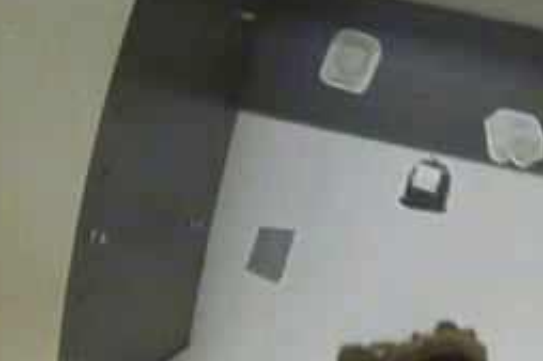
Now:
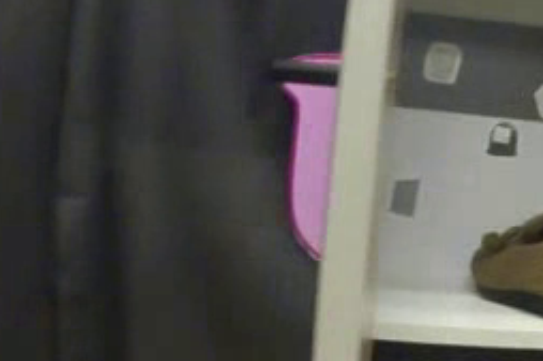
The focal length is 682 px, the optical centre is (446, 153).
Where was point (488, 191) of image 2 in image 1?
[394, 259]
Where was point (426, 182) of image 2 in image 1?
[303, 235]
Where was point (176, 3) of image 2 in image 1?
out of view
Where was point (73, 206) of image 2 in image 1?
out of view
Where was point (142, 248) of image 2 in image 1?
out of view
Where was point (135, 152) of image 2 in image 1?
out of view
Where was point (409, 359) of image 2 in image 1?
out of view
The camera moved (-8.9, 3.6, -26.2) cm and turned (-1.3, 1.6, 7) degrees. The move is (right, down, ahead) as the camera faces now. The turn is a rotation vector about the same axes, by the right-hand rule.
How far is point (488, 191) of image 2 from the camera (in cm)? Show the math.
In image 1: (394, 259)
Lens distortion: too large to triangulate
Depth by eye ≈ 74.8 cm
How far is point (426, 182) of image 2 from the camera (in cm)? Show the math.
In image 1: (303, 235)
Lens distortion: too large to triangulate
Depth by eye ≈ 74.2 cm
